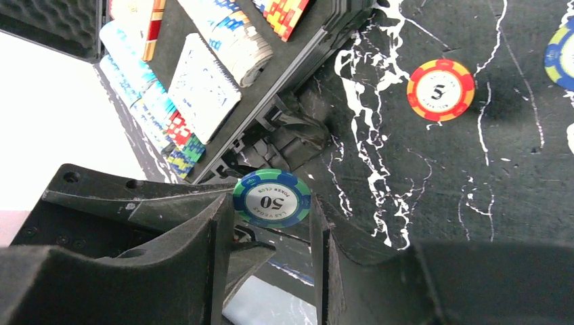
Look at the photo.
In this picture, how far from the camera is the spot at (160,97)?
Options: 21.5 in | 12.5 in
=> 12.5 in
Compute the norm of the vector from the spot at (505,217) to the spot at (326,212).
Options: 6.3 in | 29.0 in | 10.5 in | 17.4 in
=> 6.3 in
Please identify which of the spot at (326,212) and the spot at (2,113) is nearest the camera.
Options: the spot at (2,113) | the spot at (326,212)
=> the spot at (326,212)
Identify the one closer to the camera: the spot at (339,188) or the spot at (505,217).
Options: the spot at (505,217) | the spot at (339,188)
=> the spot at (505,217)
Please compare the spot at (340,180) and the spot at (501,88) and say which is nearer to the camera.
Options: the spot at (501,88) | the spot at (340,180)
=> the spot at (501,88)
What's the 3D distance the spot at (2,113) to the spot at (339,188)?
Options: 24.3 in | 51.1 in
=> 24.3 in
